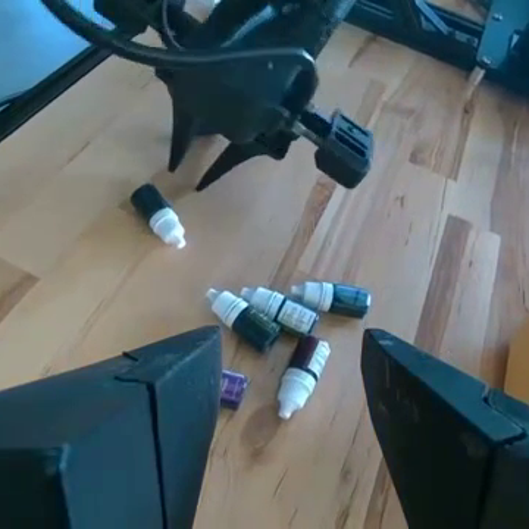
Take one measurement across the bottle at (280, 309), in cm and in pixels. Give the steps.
Physical size ≈ 4.7 cm
Edges: (243, 289), (311, 327)
Apparent size = √((311 − 243)² + (327 − 289)²) = 78 px
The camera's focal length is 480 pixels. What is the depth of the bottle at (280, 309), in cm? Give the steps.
Distance = focal length × physical size ÷ apparent size = 480 × 4.7 ÷ 78 = 28.9 cm
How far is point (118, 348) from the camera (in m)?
0.269
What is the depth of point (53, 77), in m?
0.383
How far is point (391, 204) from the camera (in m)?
0.368
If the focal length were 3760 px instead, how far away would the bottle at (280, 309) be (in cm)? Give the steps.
Distance = focal length × physical size ÷ apparent size = 3760 × 4.7 ÷ 78 = 226.6 cm
